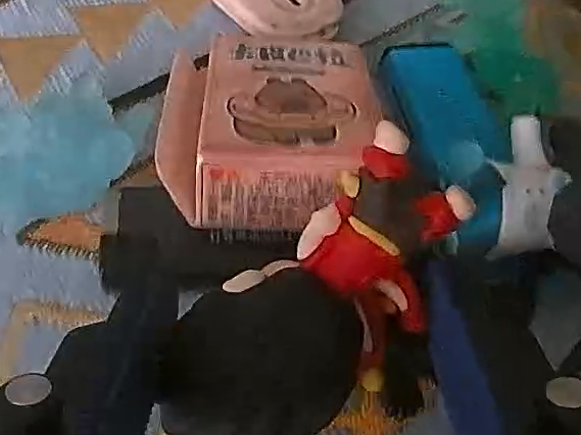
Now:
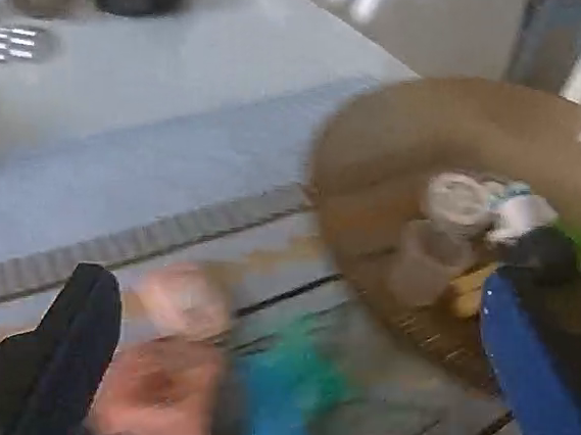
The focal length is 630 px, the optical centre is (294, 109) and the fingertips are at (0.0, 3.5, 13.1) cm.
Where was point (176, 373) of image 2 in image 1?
[294, 86]
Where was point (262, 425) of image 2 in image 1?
[446, 156]
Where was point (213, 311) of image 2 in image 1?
out of view
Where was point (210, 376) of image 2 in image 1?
[355, 83]
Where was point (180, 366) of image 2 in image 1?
[295, 71]
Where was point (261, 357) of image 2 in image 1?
[405, 57]
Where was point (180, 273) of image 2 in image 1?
out of view
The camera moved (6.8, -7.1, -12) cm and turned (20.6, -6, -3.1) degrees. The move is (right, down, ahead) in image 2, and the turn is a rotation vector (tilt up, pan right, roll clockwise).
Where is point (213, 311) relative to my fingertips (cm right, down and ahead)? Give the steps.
In image 1: out of view, so can't triangulate
Depth by eye ≈ 31.5 cm
Right of the camera ≈ -4.2 cm
Down from the camera ≈ 10.6 cm
From the fingertips = (right, down, depth) - fingertips = (-4.2, 10.6, 31.5) - (0.0, 3.5, 13.1) = (-4.2, 7.1, 18.4) cm
Between the fingers? no
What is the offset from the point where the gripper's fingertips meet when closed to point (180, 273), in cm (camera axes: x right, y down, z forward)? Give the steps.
In image 1: out of view, so can't triangulate
Depth by eye ≈ 33.3 cm
Right of the camera ≈ -6.3 cm
Down from the camera ≈ 9.0 cm
From the fingertips = (right, down, depth) - fingertips = (-6.3, 9.0, 33.3) - (0.0, 3.5, 13.1) = (-6.3, 5.5, 20.2) cm
Between the fingers? no
